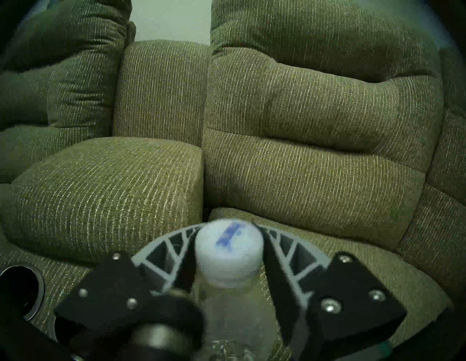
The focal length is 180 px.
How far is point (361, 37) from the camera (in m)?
0.342
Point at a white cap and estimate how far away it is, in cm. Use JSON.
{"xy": [228, 247], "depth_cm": 8.6}
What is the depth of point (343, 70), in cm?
41.0
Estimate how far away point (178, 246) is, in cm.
8.9
